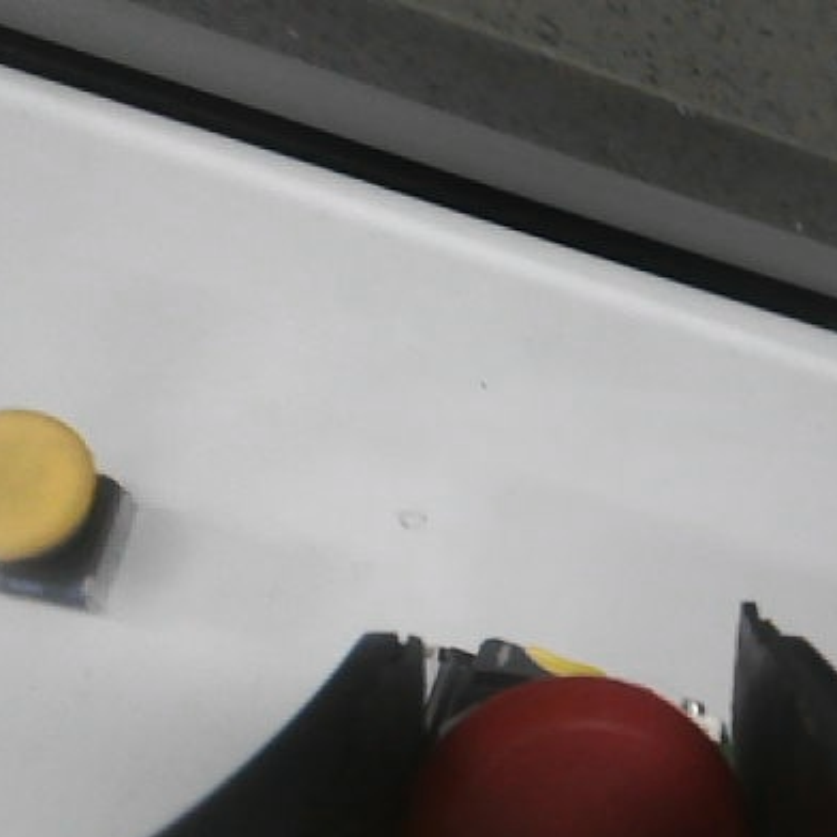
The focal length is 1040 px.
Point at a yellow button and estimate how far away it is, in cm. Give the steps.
Pixel: (9, 481)
Opposite edges: (8, 411), (8, 560)
Apparent size = 560 - 411 = 149 px
Physical size: about 3.6 cm
Depth = focal length * physical size / apparent size = 1040 * 3.6 / 149 = 25.1 cm
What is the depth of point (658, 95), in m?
0.302
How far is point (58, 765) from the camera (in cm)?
30.1
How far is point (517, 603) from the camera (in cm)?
34.4
